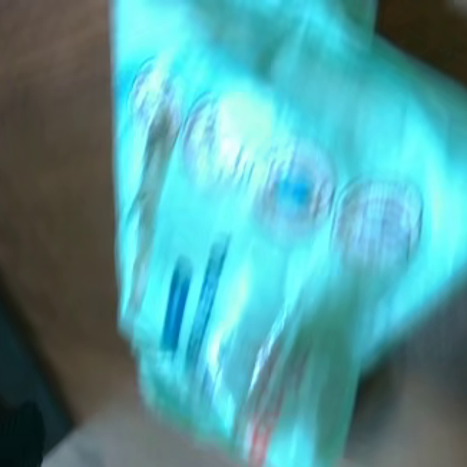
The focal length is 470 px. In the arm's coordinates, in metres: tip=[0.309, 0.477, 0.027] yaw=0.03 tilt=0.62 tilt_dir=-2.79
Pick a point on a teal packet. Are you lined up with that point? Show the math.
Teal packet: at (330, 181)
Going straight down, the gripper lands at: (285, 401)
Error right in the picture ≈ 0.005 m
Error up in the picture ≈ 0.053 m
Picture right, in the arm's axes = (cos(yaw), sin(yaw)) = (cos(0.03), sin(0.03)) = (1.000, 0.030)
Picture up, in the arm's axes = (-sin(yaw), cos(yaw)) = (-0.030, 1.000)
Move = error right × picture right + error up × picture up = 0.005 × (1.000, 0.030) + 0.053 × (-0.030, 1.000) = (0.003, 0.053) m
Target = tip + move = (0.309, 0.477) + (0.003, 0.053) = (0.312, 0.530) m
Length of the move = √(0.003² + 0.053²) = 0.053 m
Lined up (within 0.02 m)? 0.053 ≥ 0.02, so no
